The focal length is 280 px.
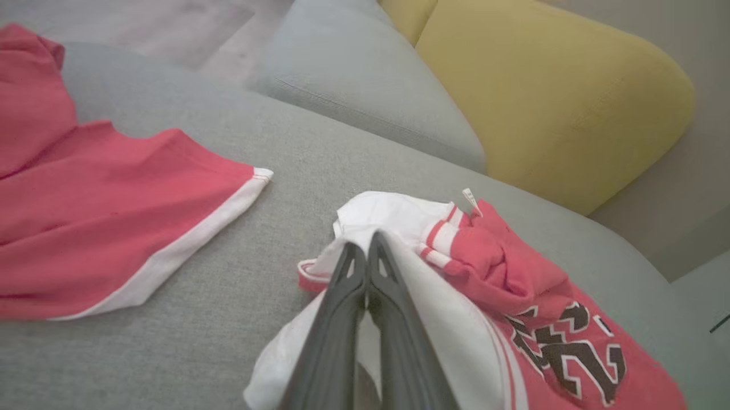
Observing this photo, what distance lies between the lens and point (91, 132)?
180mm

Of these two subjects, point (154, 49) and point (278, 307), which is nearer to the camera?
point (278, 307)

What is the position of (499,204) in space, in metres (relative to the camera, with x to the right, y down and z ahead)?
(0.183, -0.018, 0.379)

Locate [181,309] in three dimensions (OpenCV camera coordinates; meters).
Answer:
(-0.098, 0.049, 0.146)

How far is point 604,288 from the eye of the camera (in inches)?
13.24

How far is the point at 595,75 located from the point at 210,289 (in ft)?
2.392

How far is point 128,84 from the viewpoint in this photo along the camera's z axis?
261mm

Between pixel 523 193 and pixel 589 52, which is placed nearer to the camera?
pixel 523 193

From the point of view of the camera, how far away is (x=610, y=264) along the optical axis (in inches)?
15.79

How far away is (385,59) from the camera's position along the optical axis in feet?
2.420

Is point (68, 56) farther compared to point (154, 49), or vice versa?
point (154, 49)

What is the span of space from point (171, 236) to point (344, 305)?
13.1 cm

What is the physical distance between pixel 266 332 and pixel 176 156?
0.135m

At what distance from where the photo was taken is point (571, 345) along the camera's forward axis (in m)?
0.190

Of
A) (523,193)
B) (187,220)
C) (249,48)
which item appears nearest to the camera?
(187,220)

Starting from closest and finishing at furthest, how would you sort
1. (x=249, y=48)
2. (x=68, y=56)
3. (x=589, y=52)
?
(x=68, y=56)
(x=589, y=52)
(x=249, y=48)

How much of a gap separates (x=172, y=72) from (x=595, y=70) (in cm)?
72.0

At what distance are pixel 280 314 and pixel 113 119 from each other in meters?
0.213

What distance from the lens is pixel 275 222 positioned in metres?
0.205

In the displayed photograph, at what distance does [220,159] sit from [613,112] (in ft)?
2.266

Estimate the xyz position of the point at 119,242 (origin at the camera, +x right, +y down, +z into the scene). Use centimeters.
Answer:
(-12.5, 1.3, 13.8)

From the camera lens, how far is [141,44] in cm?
100.9

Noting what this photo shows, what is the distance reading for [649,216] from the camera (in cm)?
63.9
